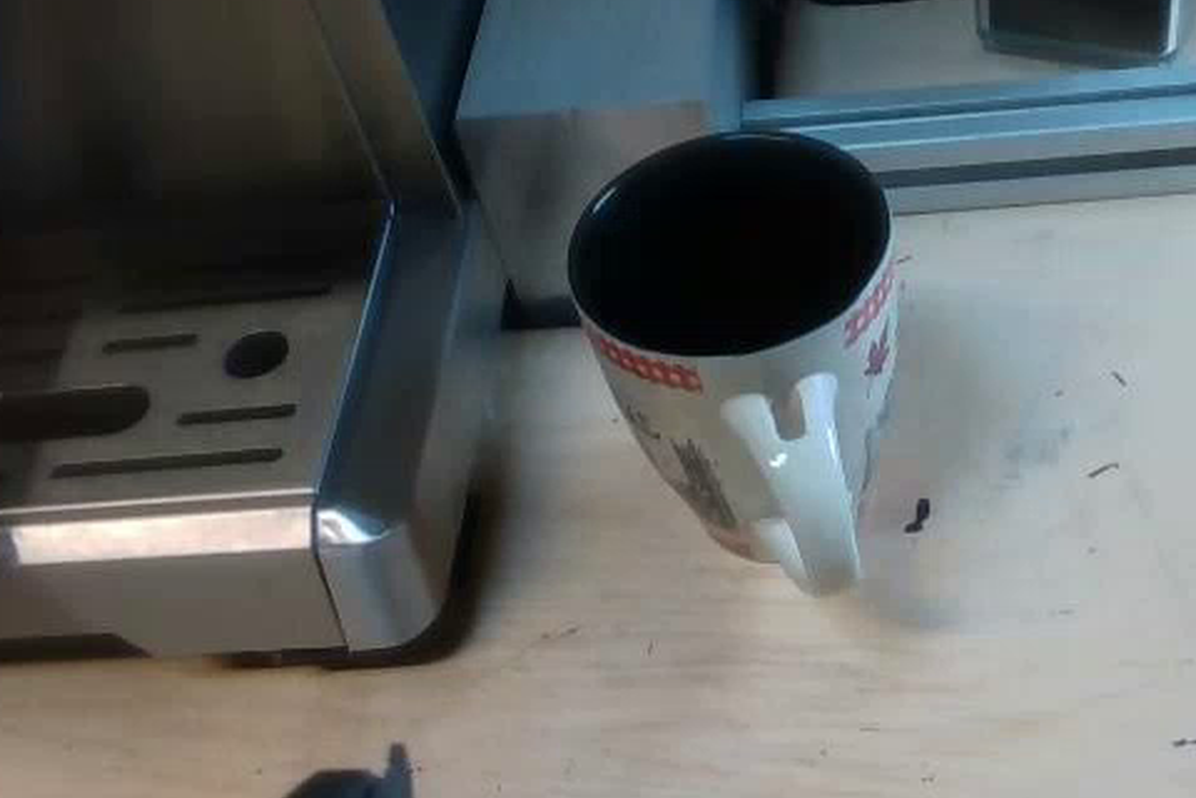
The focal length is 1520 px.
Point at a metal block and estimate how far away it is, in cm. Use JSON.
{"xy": [601, 71], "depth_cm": 46.9}
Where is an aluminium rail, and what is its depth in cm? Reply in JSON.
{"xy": [1110, 120], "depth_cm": 50.4}
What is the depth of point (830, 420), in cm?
36.6
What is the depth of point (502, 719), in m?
0.424
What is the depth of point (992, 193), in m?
0.524
